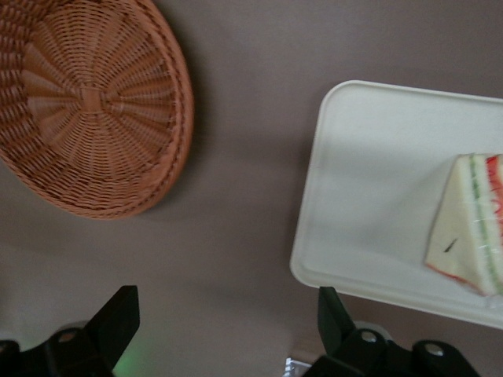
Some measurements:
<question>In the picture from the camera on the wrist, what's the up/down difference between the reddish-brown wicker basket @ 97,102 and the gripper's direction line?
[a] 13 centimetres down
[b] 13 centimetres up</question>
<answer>b</answer>
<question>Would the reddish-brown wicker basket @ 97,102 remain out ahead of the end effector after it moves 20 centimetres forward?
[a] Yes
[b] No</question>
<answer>a</answer>
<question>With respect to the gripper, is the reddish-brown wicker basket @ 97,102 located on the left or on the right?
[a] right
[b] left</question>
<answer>b</answer>
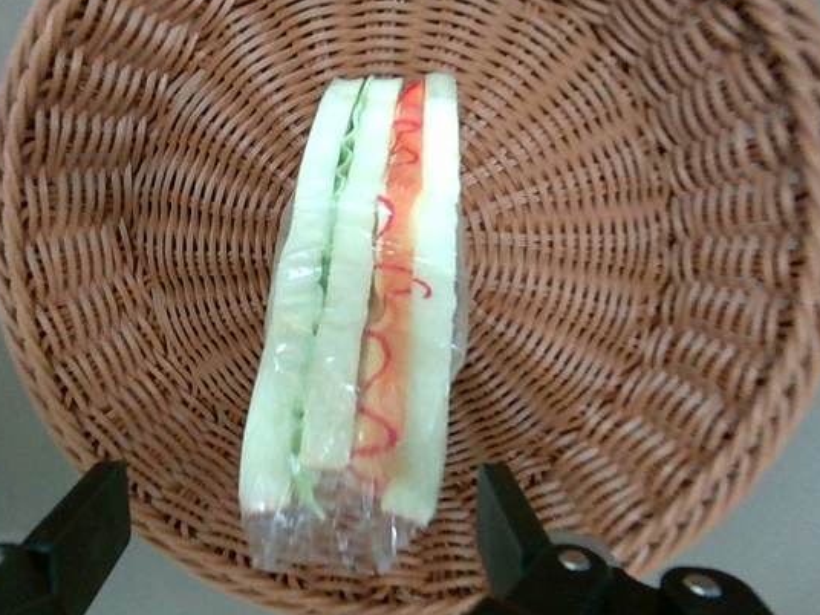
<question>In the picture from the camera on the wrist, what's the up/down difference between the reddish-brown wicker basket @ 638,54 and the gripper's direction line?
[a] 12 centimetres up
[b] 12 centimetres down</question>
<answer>a</answer>
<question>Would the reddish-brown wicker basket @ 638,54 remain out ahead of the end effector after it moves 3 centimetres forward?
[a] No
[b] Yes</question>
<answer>b</answer>
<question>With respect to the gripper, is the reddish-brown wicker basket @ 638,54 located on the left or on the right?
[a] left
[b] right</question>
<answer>b</answer>
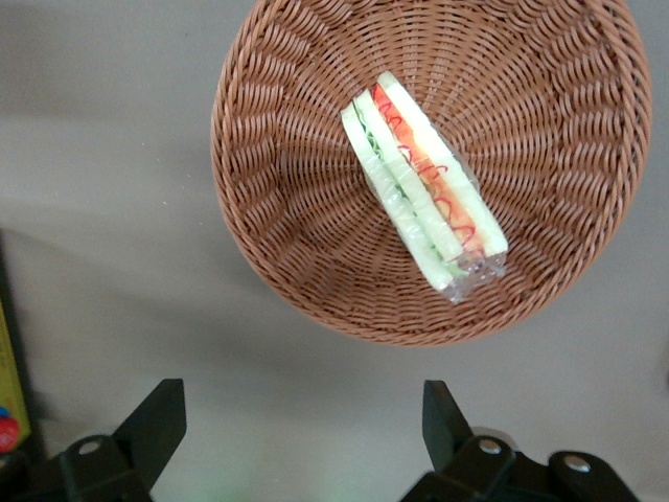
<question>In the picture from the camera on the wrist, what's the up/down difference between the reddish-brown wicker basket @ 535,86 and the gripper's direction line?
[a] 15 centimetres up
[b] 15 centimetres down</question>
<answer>a</answer>
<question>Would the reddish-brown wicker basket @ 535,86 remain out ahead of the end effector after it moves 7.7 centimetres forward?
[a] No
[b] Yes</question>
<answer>b</answer>
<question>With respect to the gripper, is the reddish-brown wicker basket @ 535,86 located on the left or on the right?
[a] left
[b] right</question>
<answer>b</answer>
